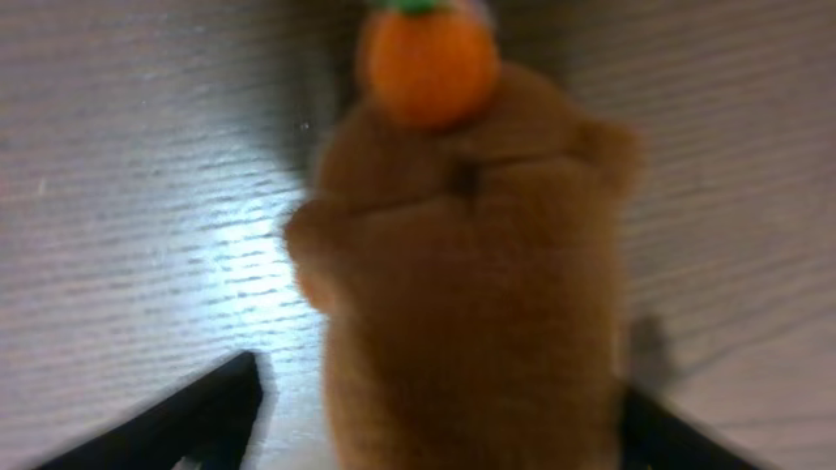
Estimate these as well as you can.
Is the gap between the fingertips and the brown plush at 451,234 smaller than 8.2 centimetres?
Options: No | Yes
Yes
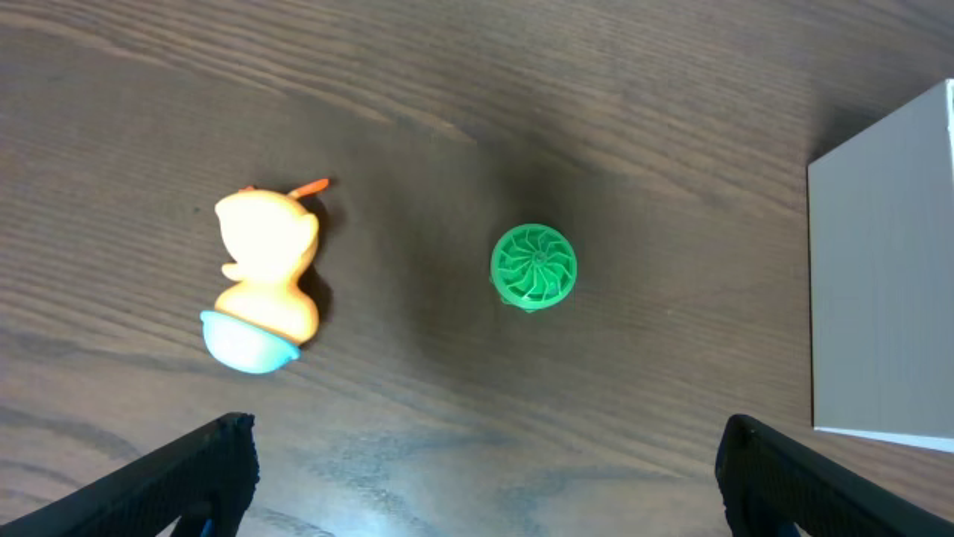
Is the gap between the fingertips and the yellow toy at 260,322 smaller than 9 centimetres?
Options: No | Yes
No
